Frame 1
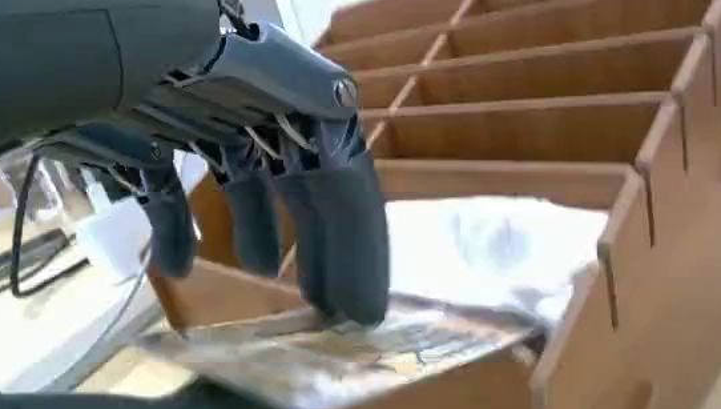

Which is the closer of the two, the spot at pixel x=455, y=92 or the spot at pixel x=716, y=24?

The spot at pixel x=716, y=24.

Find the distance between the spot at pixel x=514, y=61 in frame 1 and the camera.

~23.4 centimetres.

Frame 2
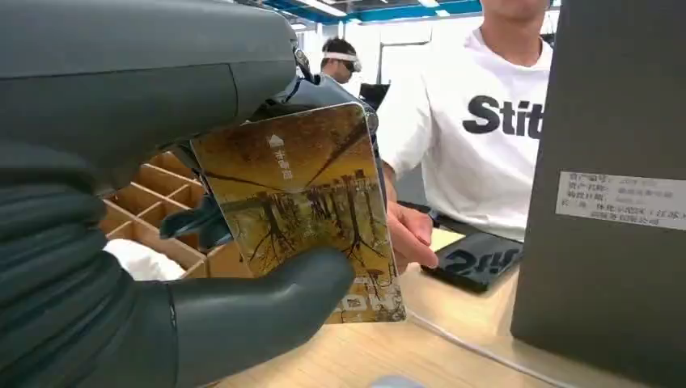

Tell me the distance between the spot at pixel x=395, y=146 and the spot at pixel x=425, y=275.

~32.9 centimetres.

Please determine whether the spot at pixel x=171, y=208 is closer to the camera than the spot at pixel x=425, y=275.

Yes.

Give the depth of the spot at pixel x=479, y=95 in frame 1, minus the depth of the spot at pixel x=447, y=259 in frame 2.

-18.0 centimetres.

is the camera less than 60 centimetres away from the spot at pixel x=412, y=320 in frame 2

Yes.

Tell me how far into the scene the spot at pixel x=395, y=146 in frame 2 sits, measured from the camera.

~68.4 centimetres.

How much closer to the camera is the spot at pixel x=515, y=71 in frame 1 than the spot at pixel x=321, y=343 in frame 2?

5.7 centimetres.

